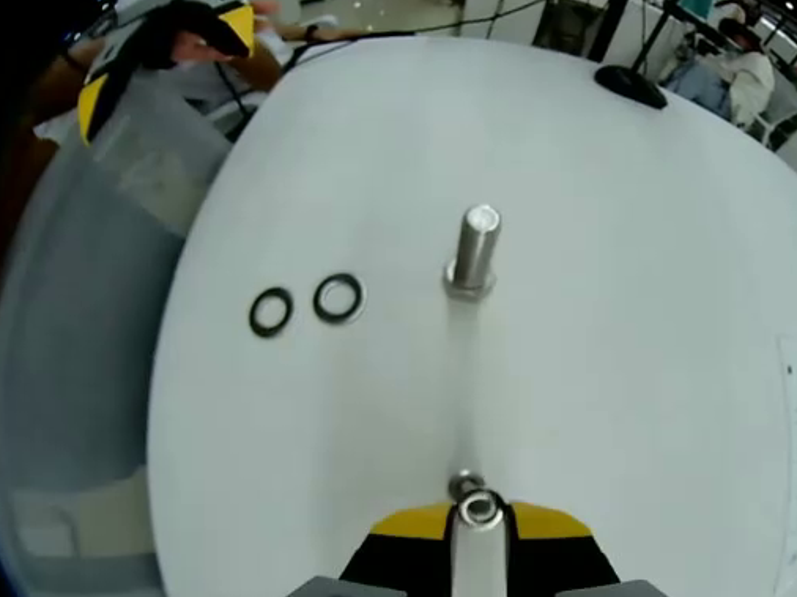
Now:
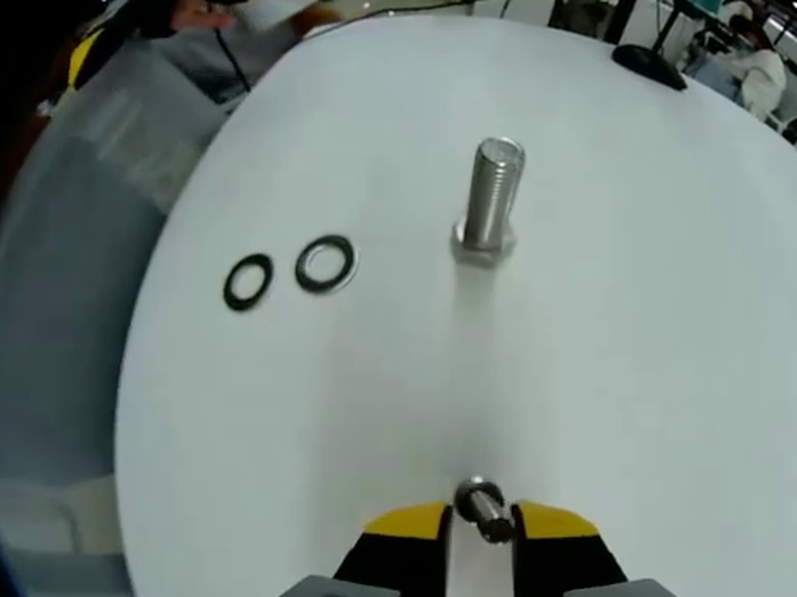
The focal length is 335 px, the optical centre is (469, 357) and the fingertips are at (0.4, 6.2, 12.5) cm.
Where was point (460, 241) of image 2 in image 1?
[450, 281]
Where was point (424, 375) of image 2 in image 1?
[423, 395]
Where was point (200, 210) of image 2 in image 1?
[214, 242]
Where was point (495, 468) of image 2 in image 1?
[485, 473]
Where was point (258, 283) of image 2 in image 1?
[280, 314]
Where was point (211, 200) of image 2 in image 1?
[224, 231]
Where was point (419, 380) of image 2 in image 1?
[419, 399]
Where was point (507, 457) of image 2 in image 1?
[494, 463]
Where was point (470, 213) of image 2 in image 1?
[458, 260]
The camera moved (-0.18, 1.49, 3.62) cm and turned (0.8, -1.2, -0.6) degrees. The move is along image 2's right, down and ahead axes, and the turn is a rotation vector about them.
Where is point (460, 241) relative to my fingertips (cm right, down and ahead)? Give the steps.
In image 1: (450, 281)
Lens distortion: too large to triangulate
Depth by eye ≈ 16.4 cm
Right of the camera ≈ -0.4 cm
Down from the camera ≈ -5.9 cm
From the fingertips = (right, down, depth) - fingertips = (-0.4, -5.9, 16.4) - (0.4, 6.2, 12.5) = (-0.8, -12.1, 3.9) cm
Between the fingers? no
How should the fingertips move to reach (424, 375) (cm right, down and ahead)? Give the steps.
In image 1: (423, 395)
Lens distortion: small
With the camera's turn undone = (423, 395) rotated by (-0.8, 1.2, 0.6) degrees = (430, 399)
Parallax in y = 399 - 375 = 24 px
Pixels from centre = 399 - 357 = 42 px
Depth = (focal length × move down - pixels from centre × move ahead) / parallax = (335 × 1.49 - 42 × 3.62) / 24 = (499.15 - 152.04) / 24 = 347.11 / 24 = 14.5 cm
Right of the camera = (x - centre x) × depth / focal length = (424 - 469) × 14.5 / 335 = -1.9 cm
Down from the camera = (y - centre y) × depth / focal length = (375 - 357) × 14.5 / 335 = 0.8 cm
From the fingertips = (right, down, depth) - fingertips = (-1.9, 0.8, 14.5) - (0.4, 6.2, 12.5) = (-2.3, -5.4, 2.0) cm
Between the fingers? no
